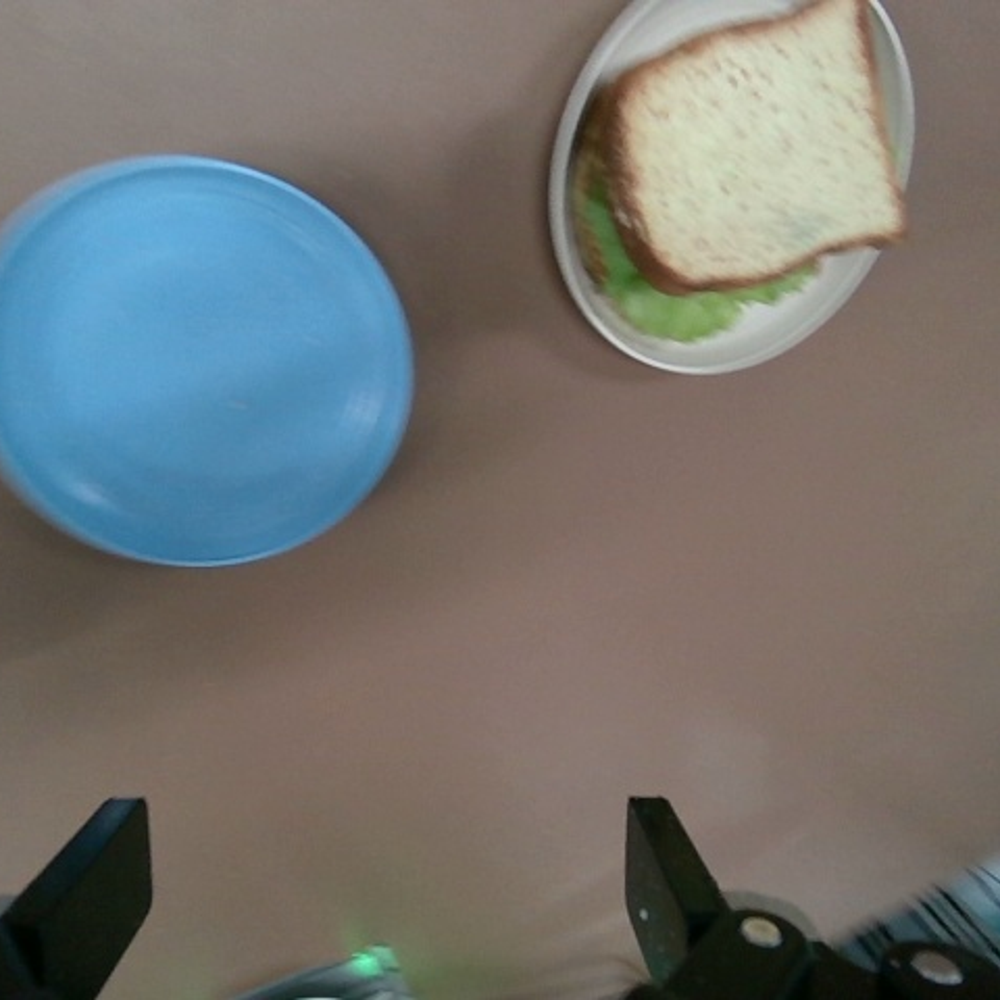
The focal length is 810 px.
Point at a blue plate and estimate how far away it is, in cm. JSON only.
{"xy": [188, 353], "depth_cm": 39.3}
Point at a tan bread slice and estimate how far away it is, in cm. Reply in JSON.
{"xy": [748, 151], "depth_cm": 35.0}
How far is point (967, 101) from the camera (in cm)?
44.0
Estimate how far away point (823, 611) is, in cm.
59.9
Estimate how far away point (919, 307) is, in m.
0.50
